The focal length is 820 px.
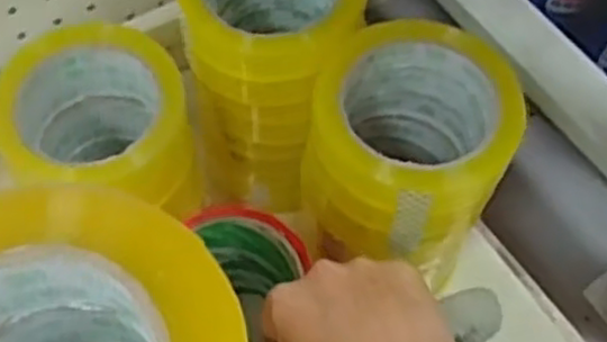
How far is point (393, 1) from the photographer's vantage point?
34.56 inches

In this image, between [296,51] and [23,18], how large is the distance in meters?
0.186

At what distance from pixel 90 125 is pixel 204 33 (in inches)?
4.19

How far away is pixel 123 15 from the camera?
0.561 meters

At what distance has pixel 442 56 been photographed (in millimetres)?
438

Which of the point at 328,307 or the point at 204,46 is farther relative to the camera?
the point at 204,46

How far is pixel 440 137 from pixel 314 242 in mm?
97

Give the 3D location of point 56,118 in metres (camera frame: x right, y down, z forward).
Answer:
(-0.148, -0.031, 0.480)

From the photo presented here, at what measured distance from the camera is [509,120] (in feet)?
1.361

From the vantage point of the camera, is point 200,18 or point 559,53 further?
point 559,53

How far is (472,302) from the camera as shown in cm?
45.5

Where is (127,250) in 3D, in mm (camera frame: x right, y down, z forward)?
(-54, 24, 250)

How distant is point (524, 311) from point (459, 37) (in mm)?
237

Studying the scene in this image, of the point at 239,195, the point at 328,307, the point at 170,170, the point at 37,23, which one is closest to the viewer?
the point at 328,307

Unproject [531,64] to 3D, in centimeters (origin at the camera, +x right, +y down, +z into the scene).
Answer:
(17.9, -8.4, 65.6)

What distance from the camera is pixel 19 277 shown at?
0.263 m

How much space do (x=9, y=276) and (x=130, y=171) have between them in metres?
0.175

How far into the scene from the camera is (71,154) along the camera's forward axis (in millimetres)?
515

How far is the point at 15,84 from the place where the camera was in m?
0.417

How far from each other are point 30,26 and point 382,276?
0.286m

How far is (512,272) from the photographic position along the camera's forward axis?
58.0 cm

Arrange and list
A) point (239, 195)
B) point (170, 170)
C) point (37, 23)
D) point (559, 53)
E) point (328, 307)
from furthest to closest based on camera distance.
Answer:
point (559, 53)
point (239, 195)
point (37, 23)
point (170, 170)
point (328, 307)

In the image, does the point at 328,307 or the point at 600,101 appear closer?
the point at 328,307
